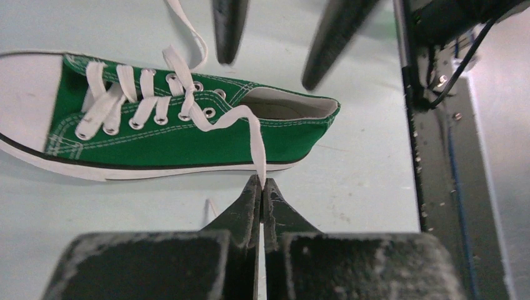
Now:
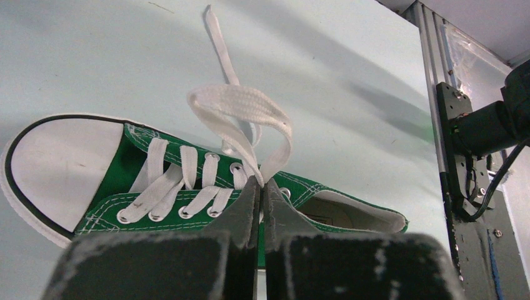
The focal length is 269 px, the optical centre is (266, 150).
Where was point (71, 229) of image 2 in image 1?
[40, 150]
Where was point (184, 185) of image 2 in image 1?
[126, 98]
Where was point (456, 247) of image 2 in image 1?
[415, 134]
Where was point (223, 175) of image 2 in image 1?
[160, 85]
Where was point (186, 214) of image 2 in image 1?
[137, 125]
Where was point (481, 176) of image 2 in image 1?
[444, 65]
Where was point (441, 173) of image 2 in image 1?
[403, 67]
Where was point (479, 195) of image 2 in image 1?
[438, 83]
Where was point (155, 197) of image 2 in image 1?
[103, 111]
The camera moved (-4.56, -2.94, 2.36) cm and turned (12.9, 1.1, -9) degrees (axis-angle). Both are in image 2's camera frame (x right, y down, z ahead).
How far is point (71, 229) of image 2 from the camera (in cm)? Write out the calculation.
Match in image 1: (40, 150)
Lens distortion: small
Without the rotation = (40, 150) rotated by (-12.9, -1.1, 9) degrees = (27, 175)
Parallax in y = 175 - 229 = -54 px
Pixels from centre = 175 - 150 = 25 px
Depth = (focal length * move down - pixels from centre * move ahead) / parallax = (269 * (-2.94) - 25 * 2.36) / (-54) = (-790.86 - 59) / (-54) = -849.86 / (-54) = 15.7 cm
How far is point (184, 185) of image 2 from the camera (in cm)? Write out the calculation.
Match in image 1: (126, 98)
Lens distortion: small
Without the rotation = (126, 98) rotated by (-12.9, -1.1, 9) degrees = (128, 138)
Parallax in x = 128 - 184 = -56 px
Pixels from centre = 128 - 266 = -138 px
Depth = (focal length * move right - pixels from centre * move ahead) / parallax = (269 * (-4.56) - (-138) * 2.36) / (-56) = (-1226.64 - (-325.68)) / (-56) = -900.96 / (-56) = 16.1 cm
